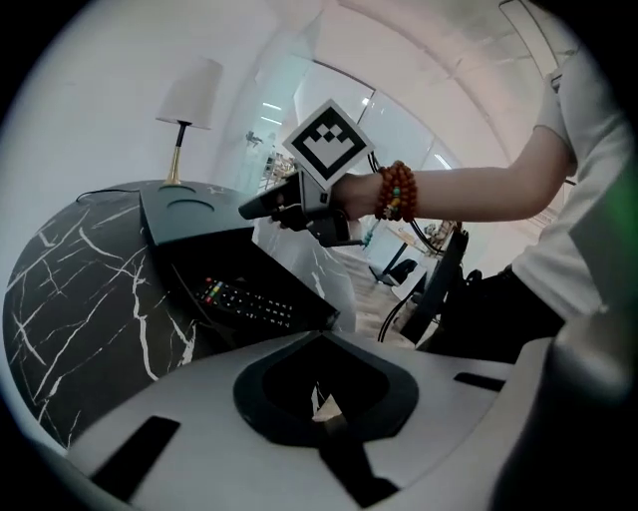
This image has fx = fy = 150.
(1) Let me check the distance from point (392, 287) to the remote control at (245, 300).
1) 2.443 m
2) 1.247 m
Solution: 1
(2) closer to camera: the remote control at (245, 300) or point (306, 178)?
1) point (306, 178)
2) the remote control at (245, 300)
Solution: 1
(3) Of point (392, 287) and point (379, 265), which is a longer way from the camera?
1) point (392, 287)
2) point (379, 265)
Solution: 2
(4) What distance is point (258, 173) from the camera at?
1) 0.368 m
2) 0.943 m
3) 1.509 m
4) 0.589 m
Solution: 3
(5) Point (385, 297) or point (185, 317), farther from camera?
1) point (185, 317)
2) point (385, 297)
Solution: 2
